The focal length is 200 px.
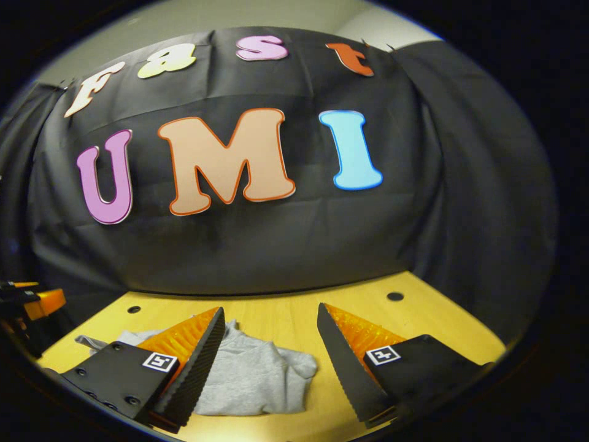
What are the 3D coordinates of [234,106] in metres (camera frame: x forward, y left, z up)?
(0.450, 0.156, 0.370)

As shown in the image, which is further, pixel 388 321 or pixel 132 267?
pixel 132 267

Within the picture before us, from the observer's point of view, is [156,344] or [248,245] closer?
[156,344]

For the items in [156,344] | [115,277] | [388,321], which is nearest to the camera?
[156,344]

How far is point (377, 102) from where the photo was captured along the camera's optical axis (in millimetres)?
569

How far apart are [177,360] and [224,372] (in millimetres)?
325

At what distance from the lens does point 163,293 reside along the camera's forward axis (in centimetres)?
57.6

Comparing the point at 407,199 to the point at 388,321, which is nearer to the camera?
the point at 388,321

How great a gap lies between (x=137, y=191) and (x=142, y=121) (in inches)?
9.50

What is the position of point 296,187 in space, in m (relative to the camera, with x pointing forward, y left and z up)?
(0.522, -0.006, 0.101)

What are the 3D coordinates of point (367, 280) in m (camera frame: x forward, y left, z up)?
(0.634, -0.265, -0.231)

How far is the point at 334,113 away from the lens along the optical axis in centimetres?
53.1

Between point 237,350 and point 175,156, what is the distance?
555 millimetres

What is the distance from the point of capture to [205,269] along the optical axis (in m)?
0.51

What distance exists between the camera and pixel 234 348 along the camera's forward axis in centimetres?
31.8

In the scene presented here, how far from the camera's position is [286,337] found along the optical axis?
0.39 meters

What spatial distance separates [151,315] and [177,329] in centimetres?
57.8

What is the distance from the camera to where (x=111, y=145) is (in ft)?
1.15

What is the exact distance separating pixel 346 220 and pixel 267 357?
0.43 meters

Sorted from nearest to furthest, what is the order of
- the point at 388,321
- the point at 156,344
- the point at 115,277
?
the point at 156,344 → the point at 388,321 → the point at 115,277

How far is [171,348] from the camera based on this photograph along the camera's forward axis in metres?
0.06

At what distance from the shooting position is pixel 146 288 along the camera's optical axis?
509 mm

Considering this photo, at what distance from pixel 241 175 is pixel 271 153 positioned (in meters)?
0.10
